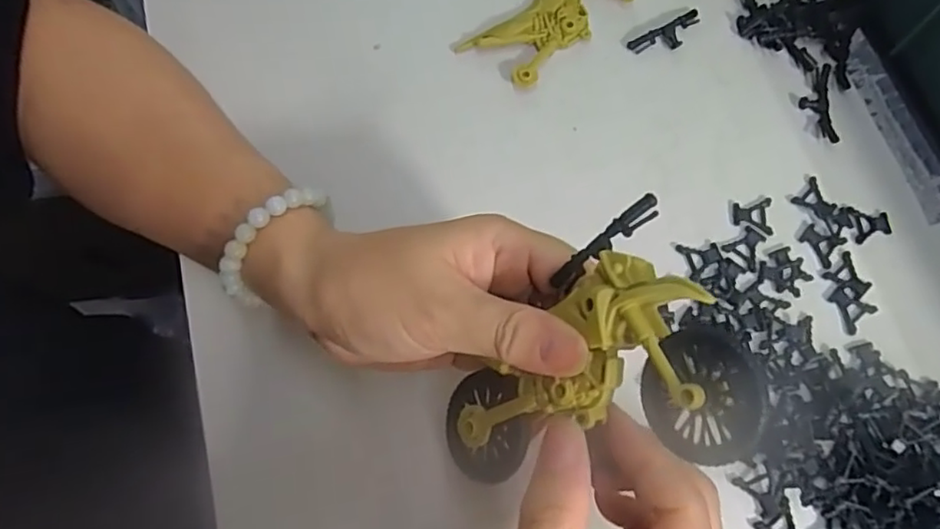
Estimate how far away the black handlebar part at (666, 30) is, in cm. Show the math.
Edges: (626, 48), (698, 12)
Physical span ~ 4.7 cm
Span in pixels = sqrt((698 - 626)**2 + (48 - 12)**2) = 80 px
Focal length ~ 610 px
Depth = focal length * physical span / span in pixels = 610 * 4.7 / 80 = 35.8 cm
